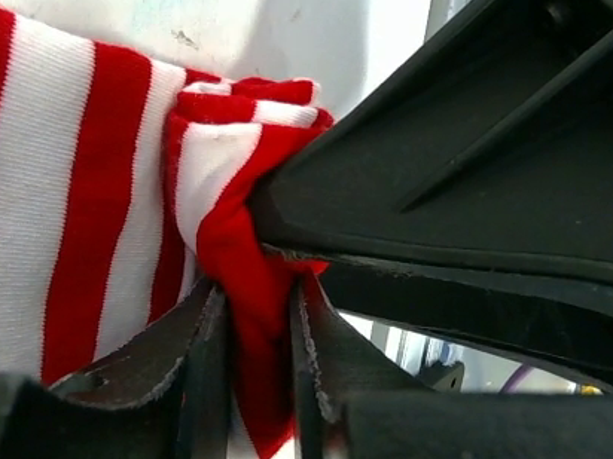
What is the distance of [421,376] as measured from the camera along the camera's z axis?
0.975 feet

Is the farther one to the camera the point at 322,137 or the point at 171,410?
the point at 322,137

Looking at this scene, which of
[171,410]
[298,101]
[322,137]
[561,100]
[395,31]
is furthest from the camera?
[395,31]

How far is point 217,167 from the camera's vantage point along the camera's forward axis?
0.386 ft

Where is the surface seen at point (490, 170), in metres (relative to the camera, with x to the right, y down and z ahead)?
(0.033, -0.011, 0.106)

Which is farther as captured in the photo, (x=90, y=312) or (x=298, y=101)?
(x=298, y=101)

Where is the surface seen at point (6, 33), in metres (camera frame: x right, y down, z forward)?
(-0.047, -0.031, 0.088)

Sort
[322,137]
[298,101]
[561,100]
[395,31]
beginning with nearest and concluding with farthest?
[561,100], [322,137], [298,101], [395,31]

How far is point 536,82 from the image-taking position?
0.360 feet

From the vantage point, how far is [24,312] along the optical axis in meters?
0.11

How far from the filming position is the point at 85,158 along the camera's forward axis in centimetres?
10.8

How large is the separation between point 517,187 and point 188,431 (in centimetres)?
6.8

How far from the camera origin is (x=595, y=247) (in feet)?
0.31

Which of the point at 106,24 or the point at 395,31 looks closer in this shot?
the point at 106,24

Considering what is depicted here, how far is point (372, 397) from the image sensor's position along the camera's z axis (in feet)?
0.11

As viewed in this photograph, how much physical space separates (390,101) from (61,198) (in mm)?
66

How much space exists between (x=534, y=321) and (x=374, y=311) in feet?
0.13

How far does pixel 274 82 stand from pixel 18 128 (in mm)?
70

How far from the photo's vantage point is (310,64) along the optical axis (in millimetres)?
168

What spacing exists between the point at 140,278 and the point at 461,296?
79 mm

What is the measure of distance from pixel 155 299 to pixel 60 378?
0.03m

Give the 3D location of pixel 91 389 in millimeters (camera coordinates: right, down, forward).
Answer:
(-26, 19, 70)

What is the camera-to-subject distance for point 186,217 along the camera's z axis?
0.12 meters
